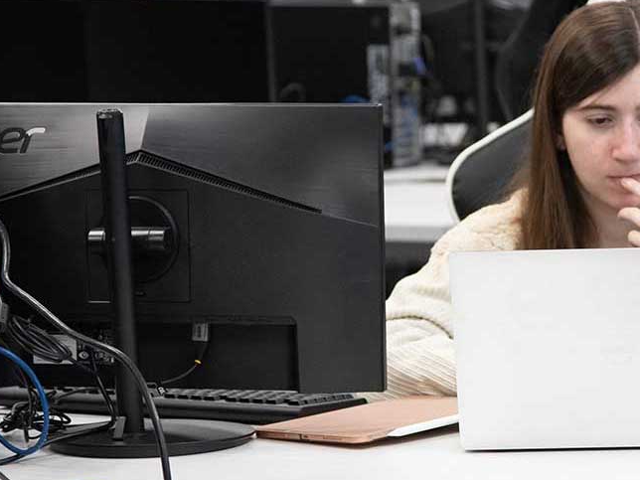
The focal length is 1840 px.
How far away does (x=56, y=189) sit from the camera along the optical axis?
2.16 meters

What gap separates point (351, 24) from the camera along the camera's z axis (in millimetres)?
4889

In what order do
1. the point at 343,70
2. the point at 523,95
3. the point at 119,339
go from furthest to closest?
1. the point at 343,70
2. the point at 523,95
3. the point at 119,339

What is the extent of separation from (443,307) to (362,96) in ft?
8.23

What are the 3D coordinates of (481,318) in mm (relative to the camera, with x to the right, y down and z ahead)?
(166, 81, 1891)

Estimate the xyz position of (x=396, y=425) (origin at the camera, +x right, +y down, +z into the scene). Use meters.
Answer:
(0.09, 0.21, 2.11)

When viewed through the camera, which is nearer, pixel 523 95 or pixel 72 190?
pixel 72 190

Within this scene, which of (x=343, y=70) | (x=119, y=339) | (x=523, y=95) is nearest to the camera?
(x=119, y=339)

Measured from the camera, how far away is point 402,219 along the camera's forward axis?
3837mm

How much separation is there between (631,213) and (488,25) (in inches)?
119

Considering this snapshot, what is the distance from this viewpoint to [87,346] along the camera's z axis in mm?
2137

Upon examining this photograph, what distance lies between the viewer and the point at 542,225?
250cm

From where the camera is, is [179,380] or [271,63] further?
[271,63]

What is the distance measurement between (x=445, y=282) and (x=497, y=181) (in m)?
0.43

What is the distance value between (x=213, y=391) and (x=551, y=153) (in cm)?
56

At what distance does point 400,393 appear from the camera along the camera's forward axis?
7.73 ft

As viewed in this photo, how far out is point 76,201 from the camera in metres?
2.15

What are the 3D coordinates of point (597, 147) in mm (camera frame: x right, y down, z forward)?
(366, -122, 2402)

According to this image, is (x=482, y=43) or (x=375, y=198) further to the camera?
(x=482, y=43)

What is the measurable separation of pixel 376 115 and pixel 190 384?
1.27ft

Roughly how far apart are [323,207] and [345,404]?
35 centimetres

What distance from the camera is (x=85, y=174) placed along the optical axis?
7.04ft

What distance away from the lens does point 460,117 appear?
5.46 m
